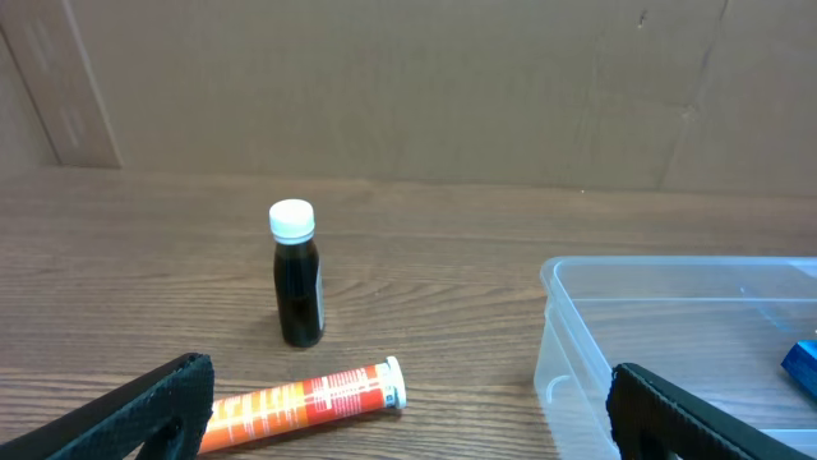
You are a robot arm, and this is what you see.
To touch the orange tube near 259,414, the robot must shift its gripper 4 inches left, 5 inches down and 4 inches forward.
Ignoring sideways offset, the bottle near 299,289 is ahead of the fingertips along the approach axis by 7 inches.
Measured sideways from the fingers, the position of the white cap near 290,211 is 3 inches left.
The left/right displacement of the bottle near 299,289 relative to the tool tip is 3 inches left.
With respect to the fingers, the container near 705,318 is located on the right.
Along the tool axis, the white cap near 290,211 sits beyond the tool tip by 8 inches.
